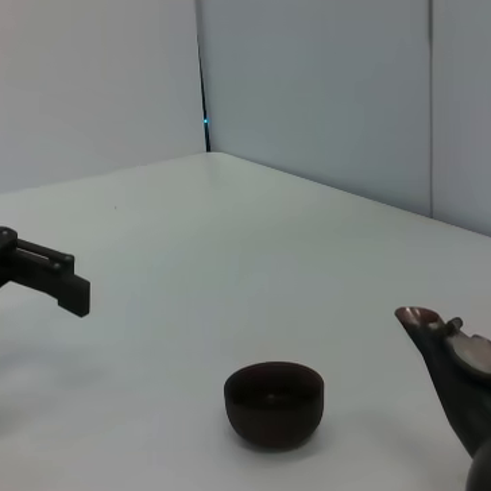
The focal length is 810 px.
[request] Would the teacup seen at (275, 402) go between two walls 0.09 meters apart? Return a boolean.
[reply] True
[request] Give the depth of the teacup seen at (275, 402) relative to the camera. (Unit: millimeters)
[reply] 434 millimeters from the camera.
